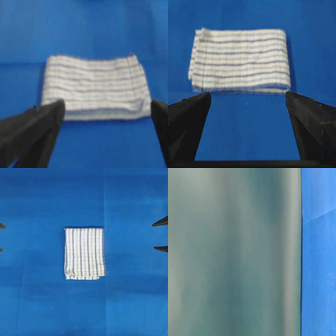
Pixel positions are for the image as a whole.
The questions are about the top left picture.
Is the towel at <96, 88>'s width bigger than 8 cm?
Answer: Yep.
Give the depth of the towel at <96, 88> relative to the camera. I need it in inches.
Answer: 18.8 in.
